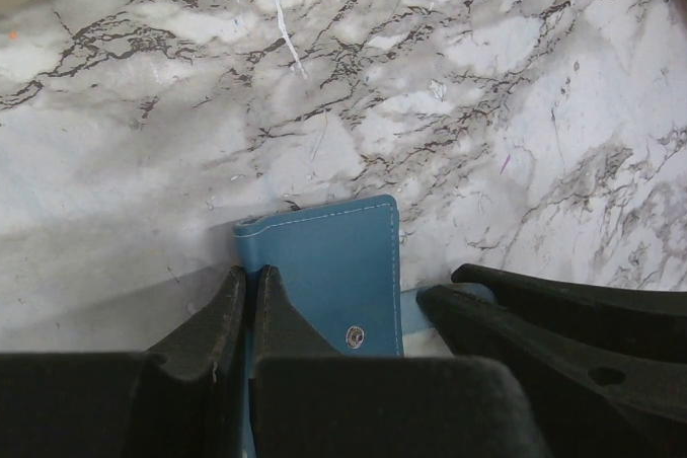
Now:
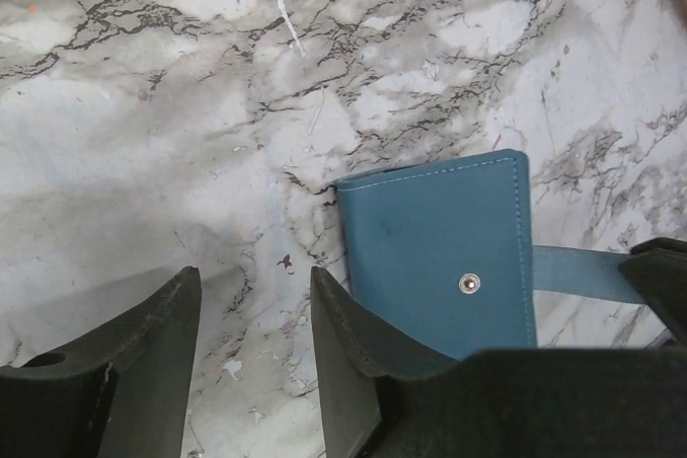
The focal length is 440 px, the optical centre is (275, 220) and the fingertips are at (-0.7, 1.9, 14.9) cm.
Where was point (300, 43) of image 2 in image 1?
[301, 64]
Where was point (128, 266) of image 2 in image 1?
[117, 305]
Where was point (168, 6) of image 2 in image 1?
[161, 29]
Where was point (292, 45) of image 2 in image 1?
[293, 67]
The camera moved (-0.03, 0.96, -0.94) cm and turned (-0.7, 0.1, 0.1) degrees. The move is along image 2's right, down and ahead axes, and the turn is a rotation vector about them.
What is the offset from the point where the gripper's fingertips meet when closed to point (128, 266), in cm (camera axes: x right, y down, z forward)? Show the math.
In image 1: (117, 305)
Lens distortion: small
With the camera's turn undone = (117, 305) rotated by (0.7, -0.1, -0.1) degrees = (117, 300)
Parallax in y = 300 − 266 = 34 px
Pixels from centre = 300 − 220 = 80 px
Depth = (focal length × move down − pixels from centre × move ahead) ÷ parallax = (440 × 0.96 − 80 × (-0.94)) ÷ 34 = (422.4 − (-75.2)) ÷ 34 = 497.6 ÷ 34 = 14.6 cm
Right of the camera = (x − centre x) × depth ÷ focal length = (128 − 275) × 14.6 ÷ 440 = -4.9 cm
Down from the camera = (y − centre y) × depth ÷ focal length = (266 − 220) × 14.6 ÷ 440 = 1.5 cm
From the fingertips = (right, down, depth) − fingertips = (-4.9, 1.5, 14.6) − (-0.7, 1.9, 14.9) = (-4.2, -0.4, -0.3) cm
Would the fingertips close on that exact spot? maybe
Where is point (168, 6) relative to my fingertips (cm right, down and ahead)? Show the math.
In image 1: (161, 29)
Lens distortion: small
With the camera's turn undone = (161, 29) rotated by (0.7, -0.1, -0.1) degrees = (159, 23)
Parallax in y = 23 − 6 = 17 px
Pixels from centre = 23 − 220 = -197 px
Depth = (focal length × move down − pixels from centre × move ahead) ÷ parallax = (440 × 0.96 − (-197) × (-0.94)) ÷ 17 = (422.4 − 185.18) ÷ 17 = 237.22 ÷ 17 = 14.0 cm
Right of the camera = (x − centre x) × depth ÷ focal length = (168 − 275) × 14.0 ÷ 440 = -3.4 cm
Down from the camera = (y − centre y) × depth ÷ focal length = (6 − 220) × 14.0 ÷ 440 = -6.8 cm
From the fingertips = (right, down, depth) − fingertips = (-3.4, -6.8, 14.0) − (-0.7, 1.9, 14.9) = (-2.7, -8.7, -0.9) cm
Would the fingertips close on that exact spot? no
